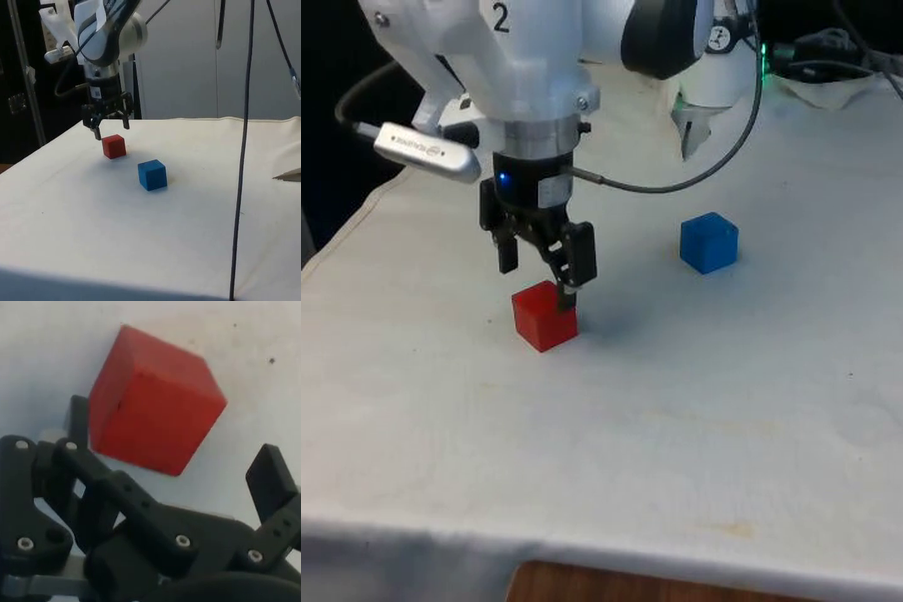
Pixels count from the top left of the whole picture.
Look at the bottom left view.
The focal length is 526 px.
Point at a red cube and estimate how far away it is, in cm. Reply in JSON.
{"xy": [154, 401], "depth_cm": 24.2}
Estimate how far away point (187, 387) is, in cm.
24.1
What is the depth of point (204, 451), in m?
0.326
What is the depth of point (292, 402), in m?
0.310
